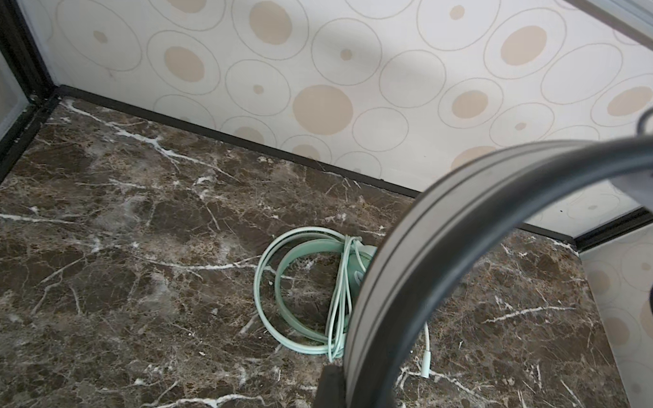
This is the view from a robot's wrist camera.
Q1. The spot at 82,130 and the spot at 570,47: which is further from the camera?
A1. spot at 82,130

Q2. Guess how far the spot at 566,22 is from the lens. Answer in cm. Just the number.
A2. 39.5

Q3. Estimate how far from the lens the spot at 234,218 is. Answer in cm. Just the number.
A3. 52.3

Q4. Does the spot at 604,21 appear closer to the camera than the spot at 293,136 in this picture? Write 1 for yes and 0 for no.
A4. 1

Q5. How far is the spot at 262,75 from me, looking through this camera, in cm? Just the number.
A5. 51.3

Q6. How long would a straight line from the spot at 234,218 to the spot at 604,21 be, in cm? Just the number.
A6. 57.7

